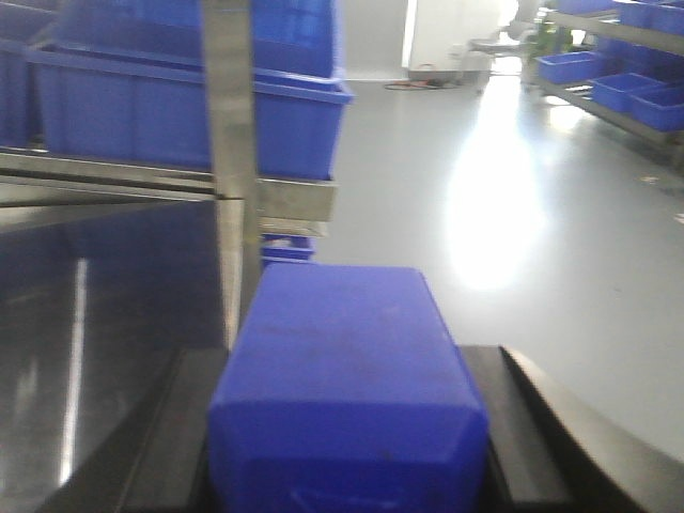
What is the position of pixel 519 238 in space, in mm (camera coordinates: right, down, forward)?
(738, -6, 2222)

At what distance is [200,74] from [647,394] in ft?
4.47

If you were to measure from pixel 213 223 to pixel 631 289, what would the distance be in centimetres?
166.5

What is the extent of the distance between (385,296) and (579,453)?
45 mm

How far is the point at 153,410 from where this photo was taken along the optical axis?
9.0cm

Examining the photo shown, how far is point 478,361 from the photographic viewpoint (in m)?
0.10

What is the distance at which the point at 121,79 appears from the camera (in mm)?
768

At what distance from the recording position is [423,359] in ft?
0.28

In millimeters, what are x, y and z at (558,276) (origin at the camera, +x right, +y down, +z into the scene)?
(788, 131, 1958)

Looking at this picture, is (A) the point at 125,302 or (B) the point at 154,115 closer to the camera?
(A) the point at 125,302

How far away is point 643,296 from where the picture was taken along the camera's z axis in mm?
1841

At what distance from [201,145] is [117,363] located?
438 millimetres

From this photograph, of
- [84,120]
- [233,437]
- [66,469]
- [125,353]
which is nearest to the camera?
[233,437]

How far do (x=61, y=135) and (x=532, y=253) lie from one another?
5.782 ft

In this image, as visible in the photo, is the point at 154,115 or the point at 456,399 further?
the point at 154,115

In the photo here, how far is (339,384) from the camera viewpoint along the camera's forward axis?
80mm

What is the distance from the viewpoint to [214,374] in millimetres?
99

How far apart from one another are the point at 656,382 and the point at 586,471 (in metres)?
1.66

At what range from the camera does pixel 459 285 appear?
1905mm

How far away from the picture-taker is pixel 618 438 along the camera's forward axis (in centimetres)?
7.9

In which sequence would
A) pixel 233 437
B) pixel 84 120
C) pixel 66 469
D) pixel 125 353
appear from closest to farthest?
pixel 233 437, pixel 66 469, pixel 125 353, pixel 84 120

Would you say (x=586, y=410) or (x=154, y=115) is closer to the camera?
(x=586, y=410)

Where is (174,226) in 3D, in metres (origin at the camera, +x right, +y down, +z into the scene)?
(-0.225, -0.019, 0.721)
